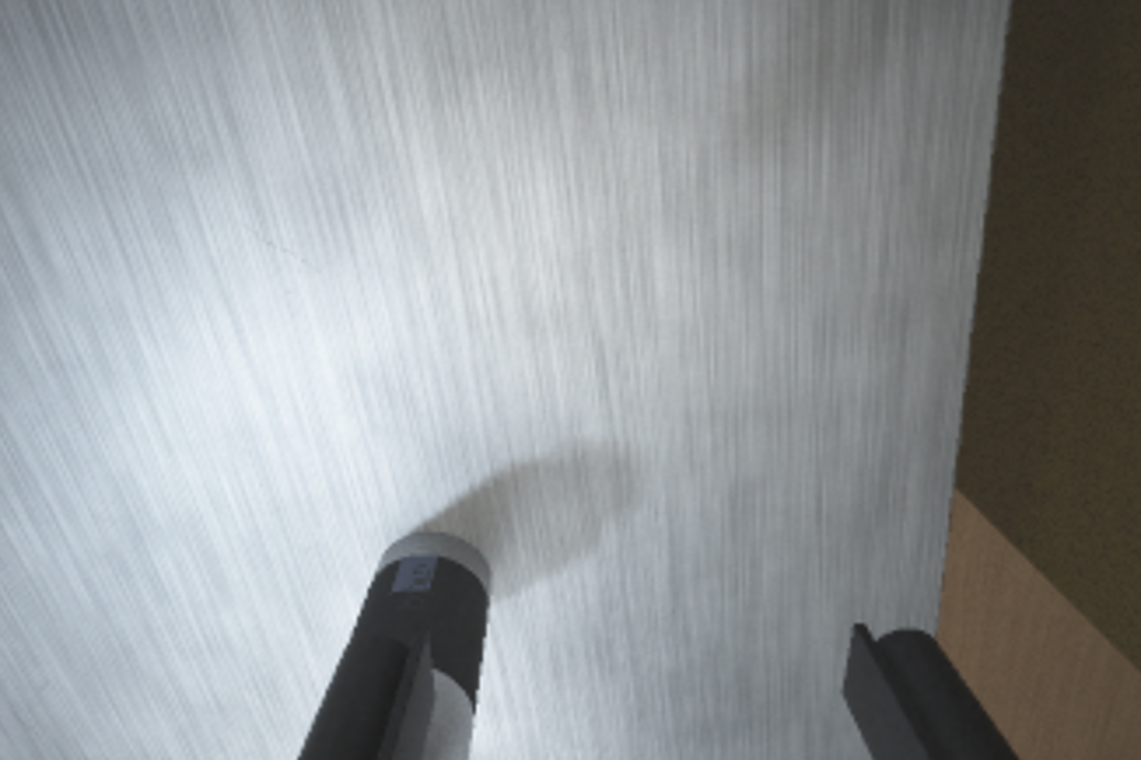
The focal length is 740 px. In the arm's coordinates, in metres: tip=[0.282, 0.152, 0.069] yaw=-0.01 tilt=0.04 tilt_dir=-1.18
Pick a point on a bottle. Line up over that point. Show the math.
Bottle: pixel (453, 611)
Where the gripper would land: (596, 358)
Error right in the picture ~ -0.048 m
Error up in the picture ~ -0.070 m
Picture right, in the arm's axes = (cos(yaw), sin(yaw)) = (cos(-0.01), sin(-0.01)) = (1.000, -0.010)
Picture up, in the arm's axes = (-sin(yaw), cos(yaw)) = (0.010, 1.000)
Move = error right * picture right + error up * picture up = -0.048 * (1.000, -0.010) + (-0.070) * (0.010, 1.000) = (-0.049, -0.070) m
New position = tip + move = (0.282, 0.152) + (-0.049, -0.070) = (0.233, 0.082) m
Length of the move = sqrt((-0.049)**2 + (-0.070)**2) = 0.085 m
Lined up already (within 0.02 m)? 0.085 >= 0.02, so no
